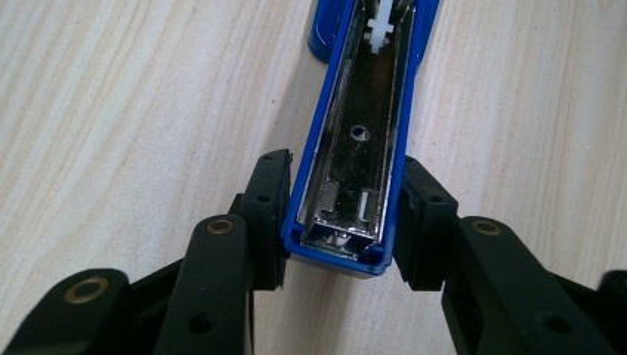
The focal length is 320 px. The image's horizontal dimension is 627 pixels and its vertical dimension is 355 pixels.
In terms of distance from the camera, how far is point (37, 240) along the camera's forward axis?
0.12 m

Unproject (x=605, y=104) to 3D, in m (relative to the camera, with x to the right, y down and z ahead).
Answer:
(0.134, -0.034, 0.146)

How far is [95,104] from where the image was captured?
5.13 inches

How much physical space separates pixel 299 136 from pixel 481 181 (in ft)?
0.26

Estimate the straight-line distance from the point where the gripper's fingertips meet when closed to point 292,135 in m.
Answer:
0.04

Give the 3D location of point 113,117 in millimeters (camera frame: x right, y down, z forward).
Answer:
(-82, -25, 130)

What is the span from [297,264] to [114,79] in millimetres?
107

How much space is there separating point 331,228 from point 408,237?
1.9cm

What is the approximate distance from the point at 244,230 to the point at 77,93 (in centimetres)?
11.2

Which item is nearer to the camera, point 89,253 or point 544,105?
point 89,253

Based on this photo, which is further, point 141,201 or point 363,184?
point 141,201

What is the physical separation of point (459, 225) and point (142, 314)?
0.07m

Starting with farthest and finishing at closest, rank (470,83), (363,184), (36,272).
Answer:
(470,83), (36,272), (363,184)

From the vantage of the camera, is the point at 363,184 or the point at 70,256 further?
the point at 70,256

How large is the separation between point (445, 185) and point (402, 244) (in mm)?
65

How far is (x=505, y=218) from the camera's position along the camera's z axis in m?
0.13

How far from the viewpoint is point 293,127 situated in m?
0.13

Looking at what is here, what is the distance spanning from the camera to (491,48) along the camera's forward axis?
147 mm

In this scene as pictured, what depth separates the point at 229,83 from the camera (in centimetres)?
13.5

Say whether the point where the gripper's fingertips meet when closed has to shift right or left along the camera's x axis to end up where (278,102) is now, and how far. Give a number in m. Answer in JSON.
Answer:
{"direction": "left", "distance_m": 0.025}

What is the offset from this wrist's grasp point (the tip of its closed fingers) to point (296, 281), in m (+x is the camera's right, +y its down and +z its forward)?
(-0.017, 0.038, 0.013)

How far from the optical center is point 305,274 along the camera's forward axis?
0.410ft

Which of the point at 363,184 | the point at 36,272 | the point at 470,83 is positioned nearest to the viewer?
the point at 363,184

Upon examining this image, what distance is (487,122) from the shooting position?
140mm

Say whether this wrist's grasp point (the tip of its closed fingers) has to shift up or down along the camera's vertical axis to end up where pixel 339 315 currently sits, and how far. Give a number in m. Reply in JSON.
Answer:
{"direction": "down", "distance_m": 0.051}

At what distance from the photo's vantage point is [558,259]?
0.434 feet

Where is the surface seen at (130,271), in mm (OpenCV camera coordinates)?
(-69, 35, 121)
